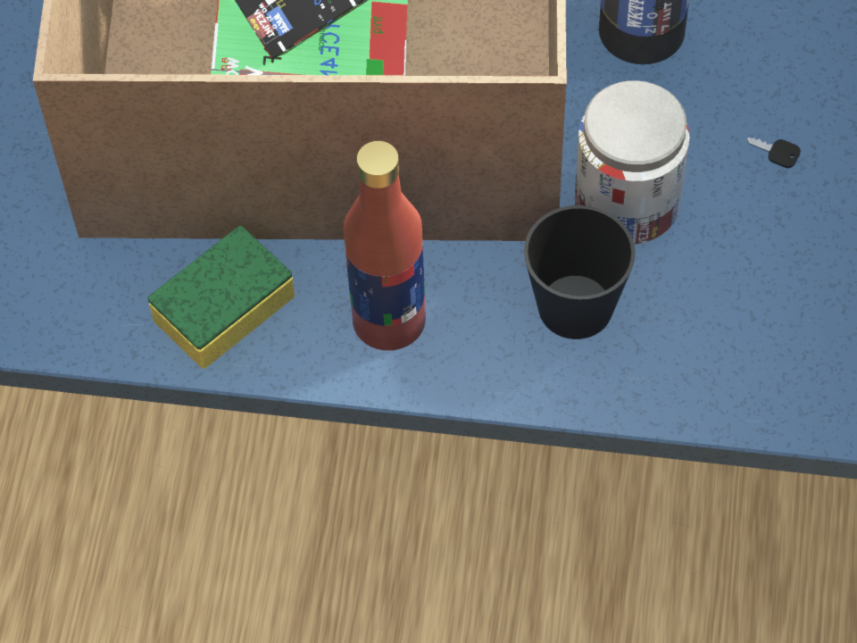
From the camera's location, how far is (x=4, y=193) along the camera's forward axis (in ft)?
6.165

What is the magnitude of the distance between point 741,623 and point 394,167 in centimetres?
104.0

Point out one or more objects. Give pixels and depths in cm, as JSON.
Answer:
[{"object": "key", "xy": [778, 151], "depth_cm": 188.1}, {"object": "sponge", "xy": [221, 296], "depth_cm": 177.8}]

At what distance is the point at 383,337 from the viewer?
5.825 feet

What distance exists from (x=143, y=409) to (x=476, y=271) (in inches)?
34.88

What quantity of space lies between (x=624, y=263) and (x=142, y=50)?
488 millimetres

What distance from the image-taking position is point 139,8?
1972mm

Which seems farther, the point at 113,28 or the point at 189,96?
the point at 113,28

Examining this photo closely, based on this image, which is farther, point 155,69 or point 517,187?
point 155,69

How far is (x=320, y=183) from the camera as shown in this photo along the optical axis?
177.6 centimetres

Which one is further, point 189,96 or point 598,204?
point 598,204

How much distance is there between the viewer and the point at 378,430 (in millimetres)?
2599

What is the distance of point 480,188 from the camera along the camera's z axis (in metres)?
1.778

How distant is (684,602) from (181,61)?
3.002 ft

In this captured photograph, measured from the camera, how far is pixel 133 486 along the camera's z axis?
2.568 meters

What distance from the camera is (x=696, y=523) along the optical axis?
2530 millimetres

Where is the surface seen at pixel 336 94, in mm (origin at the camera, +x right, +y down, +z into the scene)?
(-70, -171, 1671)

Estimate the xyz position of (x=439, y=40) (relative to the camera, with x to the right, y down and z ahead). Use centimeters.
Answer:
(1.0, -24.6, 194.7)
